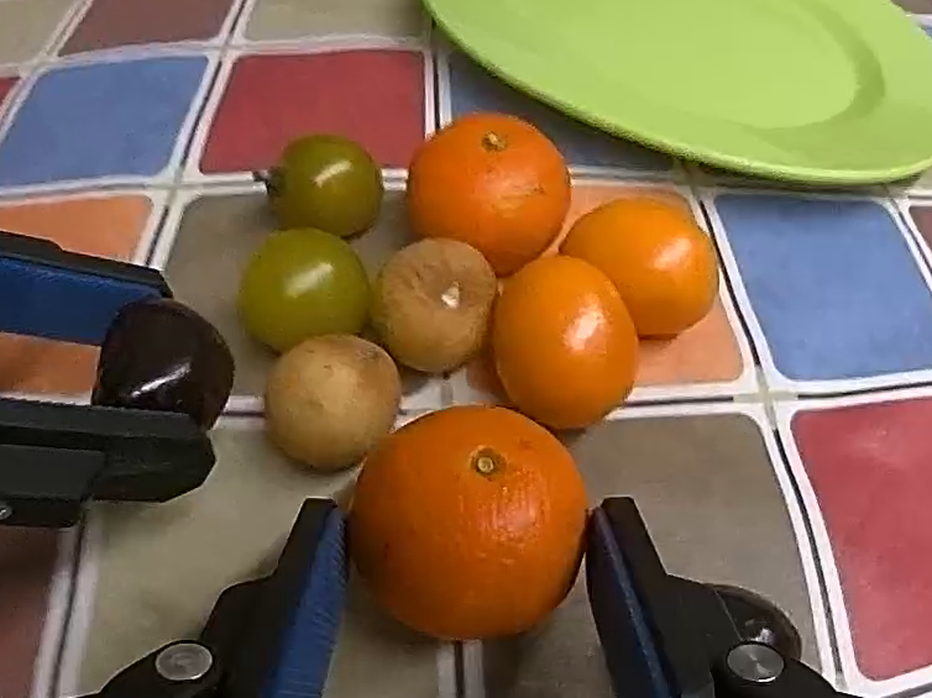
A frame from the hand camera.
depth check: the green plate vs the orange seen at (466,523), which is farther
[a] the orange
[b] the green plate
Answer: [b] the green plate
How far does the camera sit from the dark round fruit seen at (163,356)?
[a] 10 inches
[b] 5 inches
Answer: [b] 5 inches
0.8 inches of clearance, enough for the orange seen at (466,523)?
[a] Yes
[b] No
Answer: [b] No
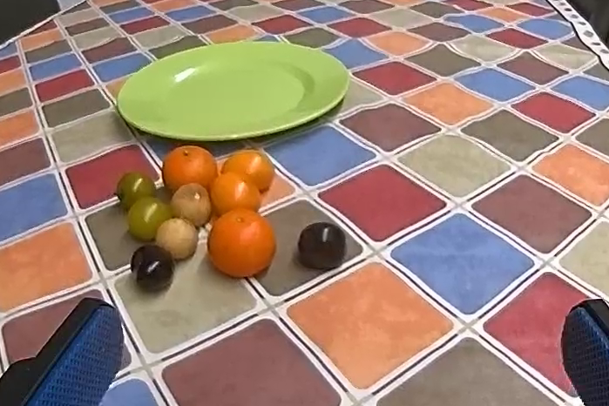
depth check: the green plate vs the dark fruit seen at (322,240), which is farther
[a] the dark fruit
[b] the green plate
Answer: [b] the green plate
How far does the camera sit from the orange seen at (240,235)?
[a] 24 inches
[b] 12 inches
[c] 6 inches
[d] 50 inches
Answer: [b] 12 inches
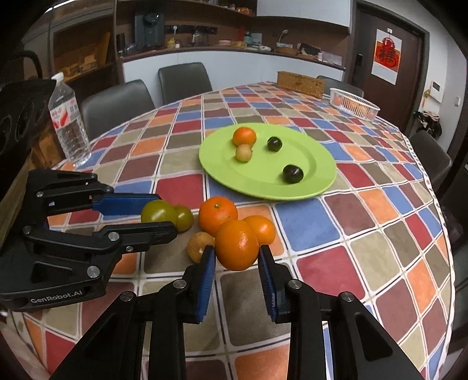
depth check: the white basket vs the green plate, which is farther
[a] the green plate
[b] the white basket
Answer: [b] the white basket
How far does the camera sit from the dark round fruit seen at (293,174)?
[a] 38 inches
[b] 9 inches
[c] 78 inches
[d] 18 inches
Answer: [b] 9 inches
